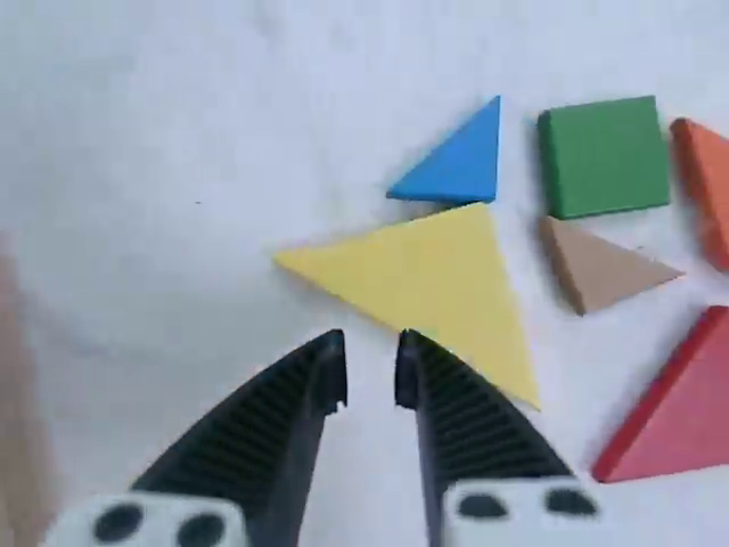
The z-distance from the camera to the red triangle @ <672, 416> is 157 mm.
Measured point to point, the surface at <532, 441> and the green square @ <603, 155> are 103 mm apart.
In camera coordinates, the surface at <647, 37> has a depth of 167 mm.
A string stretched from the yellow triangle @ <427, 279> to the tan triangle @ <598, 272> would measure 52 mm.
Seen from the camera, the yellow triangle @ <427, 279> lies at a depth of 157 mm.
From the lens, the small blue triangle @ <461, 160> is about 158 mm away.
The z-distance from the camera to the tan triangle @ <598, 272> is 158 mm.
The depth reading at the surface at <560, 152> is 158 mm.
